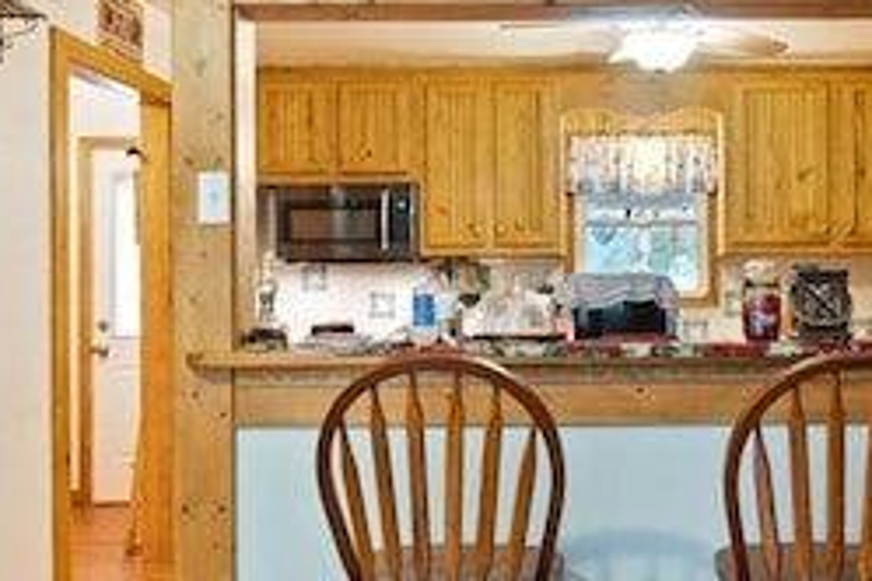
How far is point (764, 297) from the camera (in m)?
2.688
